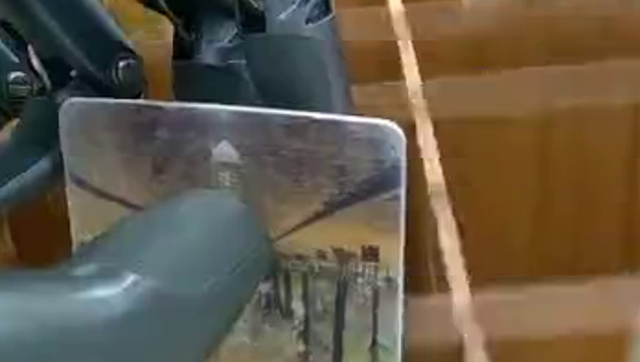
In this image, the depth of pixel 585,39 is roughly 190 mm.
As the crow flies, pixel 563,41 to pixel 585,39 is 5 mm.
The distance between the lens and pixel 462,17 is 188 mm.
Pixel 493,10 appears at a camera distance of 187 mm.
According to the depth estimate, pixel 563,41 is 190 mm from the camera.
